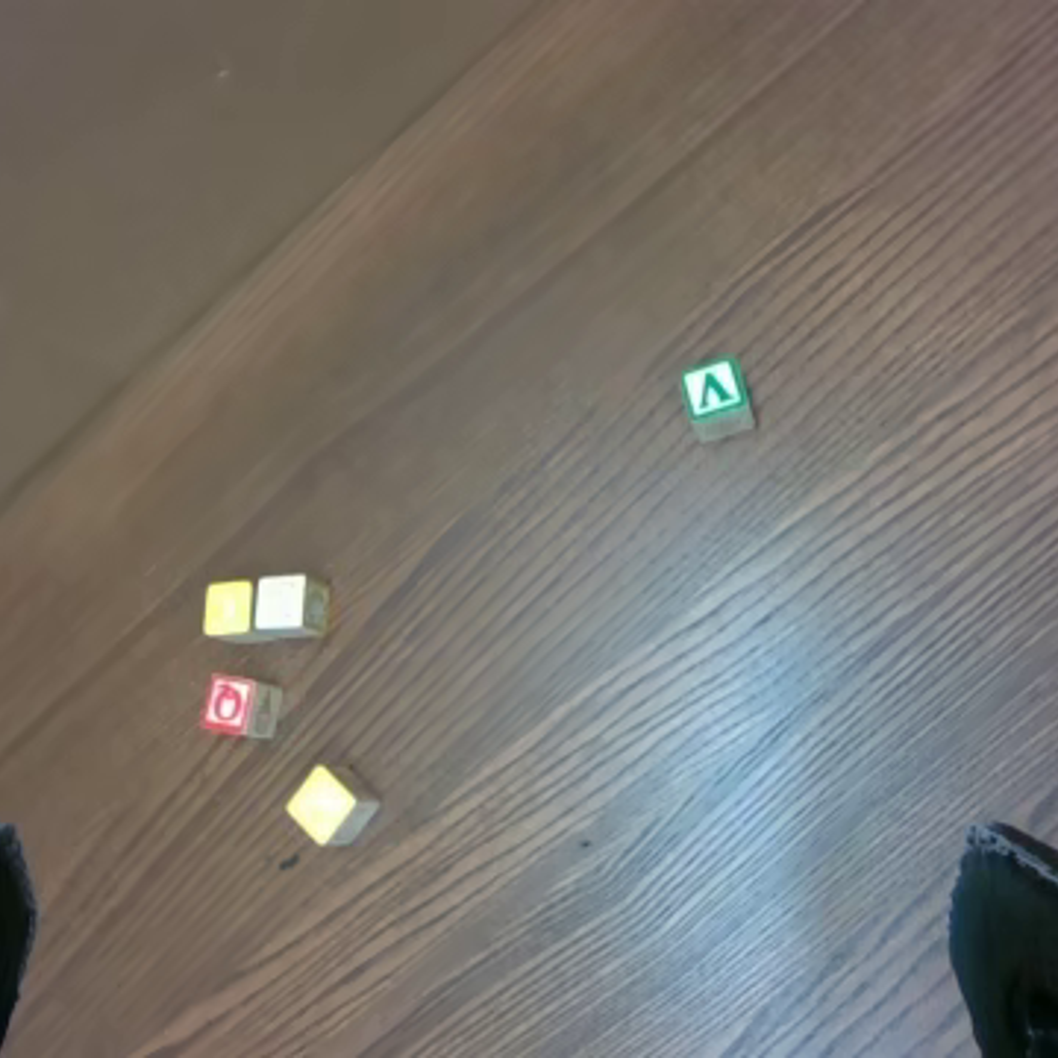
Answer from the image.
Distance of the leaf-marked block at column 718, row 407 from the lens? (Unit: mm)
469
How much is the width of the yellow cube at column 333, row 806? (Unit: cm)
4.0
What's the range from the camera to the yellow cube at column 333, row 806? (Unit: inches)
19.3
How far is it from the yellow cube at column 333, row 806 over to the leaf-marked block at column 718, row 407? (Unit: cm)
28.0
